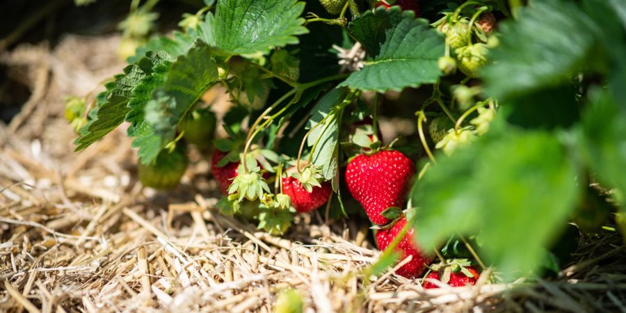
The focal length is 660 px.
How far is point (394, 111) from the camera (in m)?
0.451
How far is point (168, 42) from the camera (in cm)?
36.4
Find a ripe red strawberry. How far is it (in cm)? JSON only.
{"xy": [380, 181], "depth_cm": 32.5}
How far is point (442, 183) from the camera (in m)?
0.248
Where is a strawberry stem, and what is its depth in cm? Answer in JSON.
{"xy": [284, 108], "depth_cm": 33.5}
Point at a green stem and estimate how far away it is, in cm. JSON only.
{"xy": [259, 119], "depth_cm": 32.5}
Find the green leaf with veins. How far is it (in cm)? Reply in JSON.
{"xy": [500, 196], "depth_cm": 23.4}
